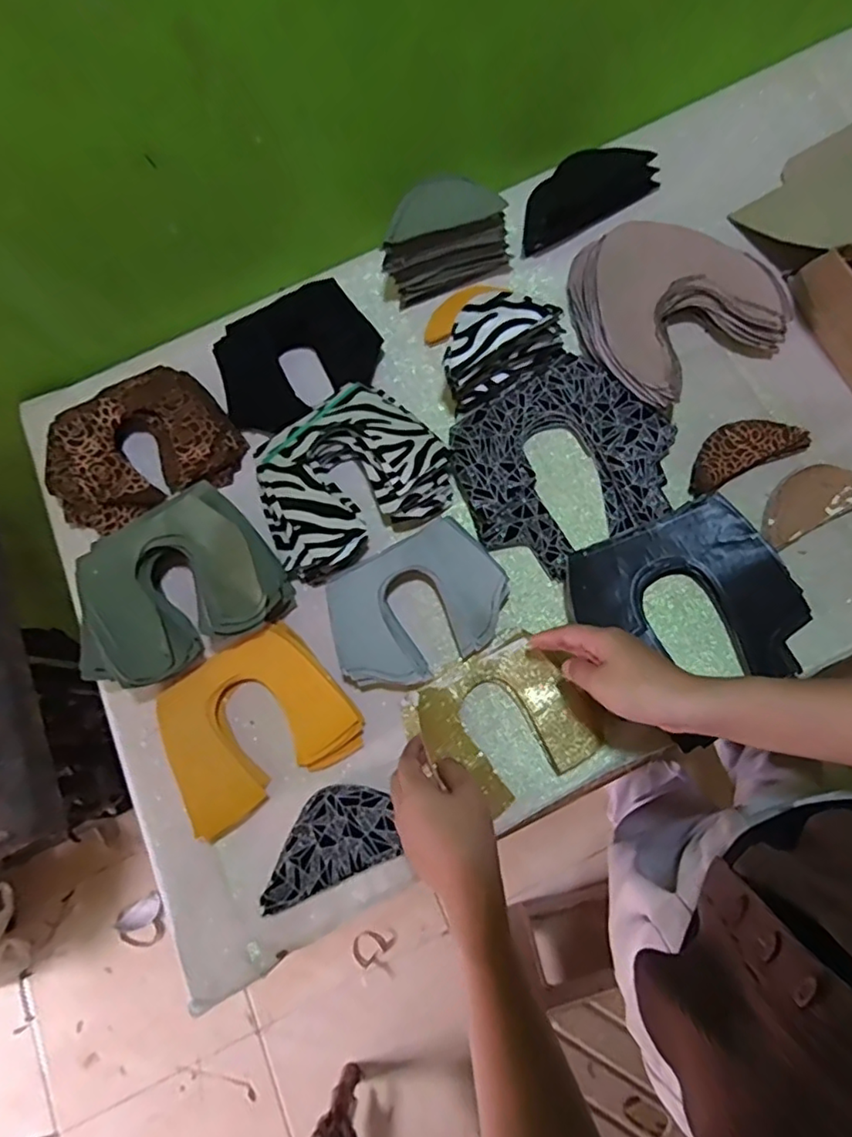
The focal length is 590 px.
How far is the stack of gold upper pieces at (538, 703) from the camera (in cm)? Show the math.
Edges: (455, 662), (563, 774)
Real size ≈ 13.2 cm
Size in pixels = √((563 - 455)² + (774 - 662)²) = 156 px
Depth = focal length · real size / size in pixels = 590 · 13.2 / 156 = 49.9 cm
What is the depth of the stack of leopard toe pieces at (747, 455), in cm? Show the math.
Edges: (688, 490), (810, 434)
Real size ≈ 12.8 cm
Size in pixels = √((810 - 688)² + (490 - 434)²) = 134 px
Depth = focal length · real size / size in pixels = 590 · 12.8 / 134 = 56.4 cm
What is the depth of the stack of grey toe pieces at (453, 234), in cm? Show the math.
Edges: (440, 175), (440, 294)
Real size ≈ 12.3 cm
Size in pixels = 294 - 175 = 119 px
Depth = focal length · real size / size in pixels = 590 · 12.3 / 119 = 61.0 cm
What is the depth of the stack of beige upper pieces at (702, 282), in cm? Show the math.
Edges: (584, 350), (754, 257)
Real size ≈ 19.4 cm
Size in pixels = √((754 - 584)² + (350 - 257)²) = 194 px
Depth = focal length · real size / size in pixels = 590 · 19.4 / 194 = 59.0 cm
